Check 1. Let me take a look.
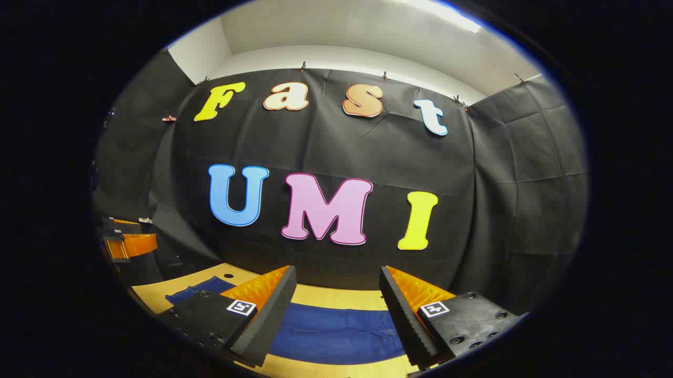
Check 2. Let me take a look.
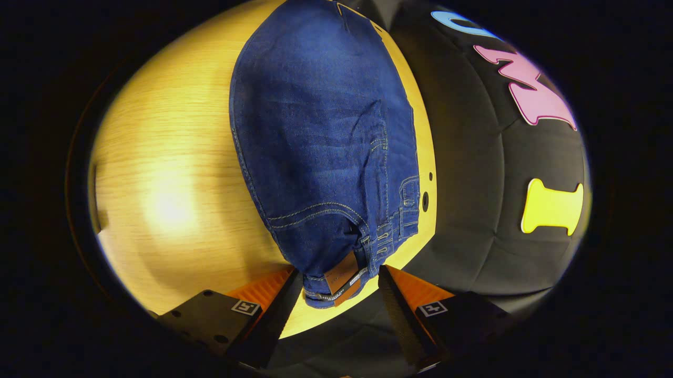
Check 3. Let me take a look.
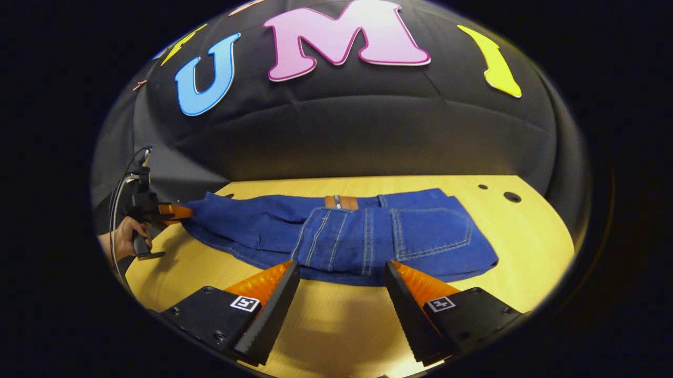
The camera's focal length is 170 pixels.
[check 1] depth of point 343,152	68.0 centimeters
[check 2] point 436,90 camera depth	37.8 centimeters
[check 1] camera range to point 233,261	67.5 centimeters
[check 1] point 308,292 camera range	62.9 centimeters
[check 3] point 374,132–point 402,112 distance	8.6 centimeters
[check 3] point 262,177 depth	55.8 centimeters
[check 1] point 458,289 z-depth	63.3 centimeters
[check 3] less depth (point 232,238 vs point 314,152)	point 232,238
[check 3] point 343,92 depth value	30.6 centimeters
